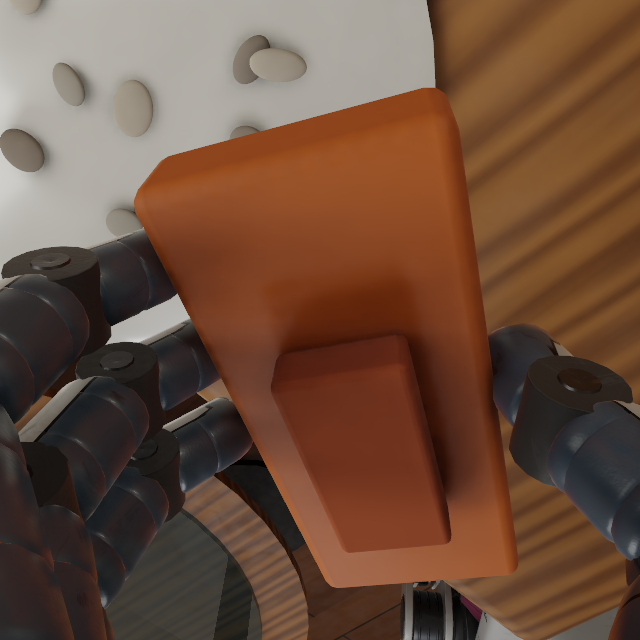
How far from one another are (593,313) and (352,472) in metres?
0.231

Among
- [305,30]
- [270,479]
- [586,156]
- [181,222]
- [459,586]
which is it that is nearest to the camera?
[181,222]

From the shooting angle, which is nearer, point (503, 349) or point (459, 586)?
point (503, 349)

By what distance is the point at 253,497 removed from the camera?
1.430 m

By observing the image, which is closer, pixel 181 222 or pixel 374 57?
pixel 181 222

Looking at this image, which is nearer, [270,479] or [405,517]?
[405,517]

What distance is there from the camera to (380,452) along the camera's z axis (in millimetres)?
119

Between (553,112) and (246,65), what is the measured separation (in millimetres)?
137

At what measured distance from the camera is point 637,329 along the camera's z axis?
30.8 cm

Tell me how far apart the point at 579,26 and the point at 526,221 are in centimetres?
8.6

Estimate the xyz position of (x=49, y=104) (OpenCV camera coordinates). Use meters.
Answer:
(-0.117, -0.093, 0.244)

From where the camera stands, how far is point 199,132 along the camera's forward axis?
9.80 inches

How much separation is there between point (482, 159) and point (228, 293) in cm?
19.2

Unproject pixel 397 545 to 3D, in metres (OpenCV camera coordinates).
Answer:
(0.019, 0.056, 0.139)

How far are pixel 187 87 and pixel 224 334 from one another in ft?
0.536

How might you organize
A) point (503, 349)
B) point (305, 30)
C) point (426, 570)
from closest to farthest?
point (503, 349), point (426, 570), point (305, 30)

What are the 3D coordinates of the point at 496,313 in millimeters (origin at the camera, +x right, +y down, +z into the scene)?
(95, -4, 304)

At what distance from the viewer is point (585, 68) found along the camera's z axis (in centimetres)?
24.4

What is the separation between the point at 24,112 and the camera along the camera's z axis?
9.67 inches

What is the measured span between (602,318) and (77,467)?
0.288 m

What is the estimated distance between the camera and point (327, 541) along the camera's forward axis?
0.162 metres

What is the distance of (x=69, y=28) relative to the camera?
0.752 ft

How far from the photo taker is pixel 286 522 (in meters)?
1.476
